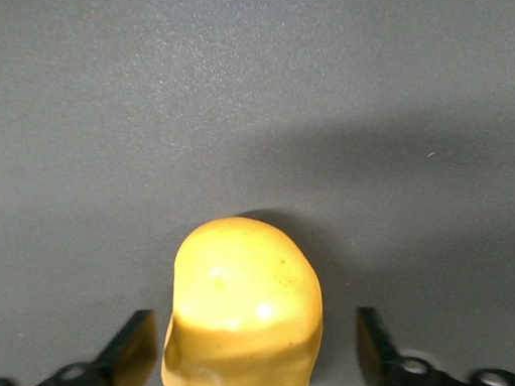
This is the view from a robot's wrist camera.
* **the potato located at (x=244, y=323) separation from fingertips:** 4.2 centimetres.
